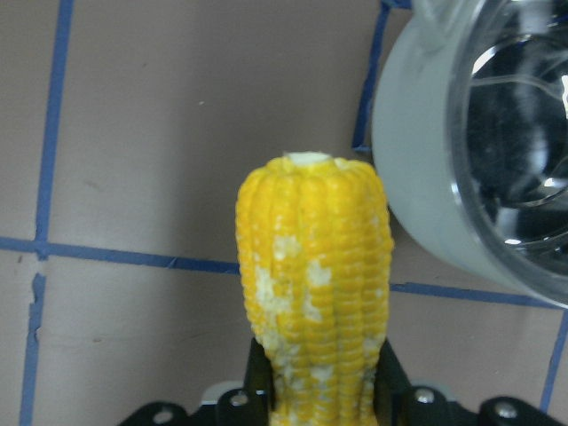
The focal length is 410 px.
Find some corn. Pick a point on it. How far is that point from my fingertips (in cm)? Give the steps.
Where the fingertips would meet: at (318, 362), depth ≈ 16.0 cm
Corn: at (314, 243), depth ≈ 13.1 cm
Forward = object depth - fingertip depth = 13.1 - 16.0 = -2.9 cm
Right of the fingertips ≈ -0.3 cm
Down from the fingertips ≈ -4.8 cm
Total distance = √(forward² + right² + down²) = √((-2.9)² + (-0.3)² + (-4.8)²) = 5.6 cm
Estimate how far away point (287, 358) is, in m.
0.142
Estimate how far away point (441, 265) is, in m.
0.378
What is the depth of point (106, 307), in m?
0.349
